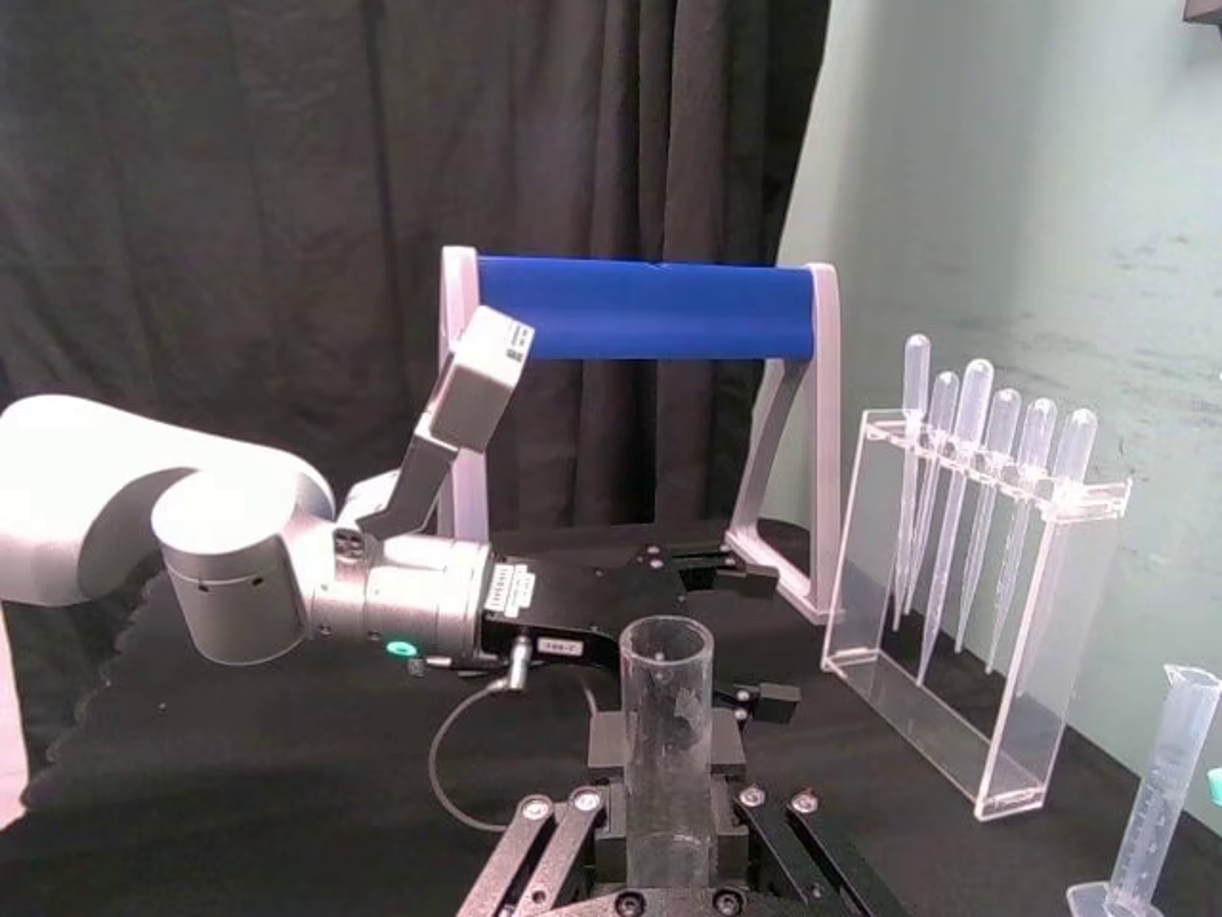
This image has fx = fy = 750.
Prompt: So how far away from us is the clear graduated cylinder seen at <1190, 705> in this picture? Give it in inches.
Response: About 11.9 in.

